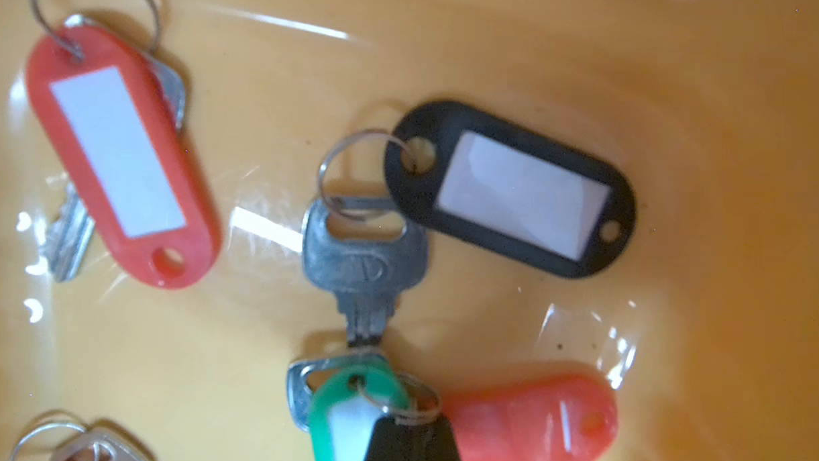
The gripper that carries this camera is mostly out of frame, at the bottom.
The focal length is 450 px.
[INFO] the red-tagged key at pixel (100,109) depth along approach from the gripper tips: 0.015 m
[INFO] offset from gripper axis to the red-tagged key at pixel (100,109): left 0.058 m, up 0.063 m
